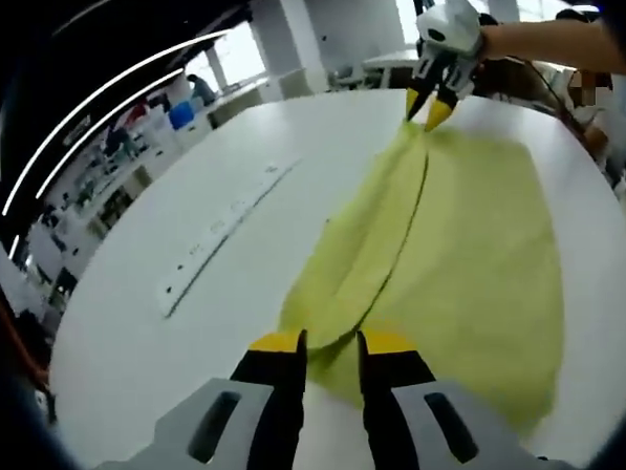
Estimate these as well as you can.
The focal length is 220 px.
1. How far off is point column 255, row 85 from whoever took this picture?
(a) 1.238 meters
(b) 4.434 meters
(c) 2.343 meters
c
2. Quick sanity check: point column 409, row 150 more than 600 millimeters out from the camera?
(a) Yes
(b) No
b
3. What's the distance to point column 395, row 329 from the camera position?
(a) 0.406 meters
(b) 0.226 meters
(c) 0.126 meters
c
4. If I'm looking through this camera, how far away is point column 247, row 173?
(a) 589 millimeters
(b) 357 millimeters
b
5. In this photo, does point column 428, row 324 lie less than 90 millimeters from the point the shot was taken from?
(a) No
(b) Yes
a
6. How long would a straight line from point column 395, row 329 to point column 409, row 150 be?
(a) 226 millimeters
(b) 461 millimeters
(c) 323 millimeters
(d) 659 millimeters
a
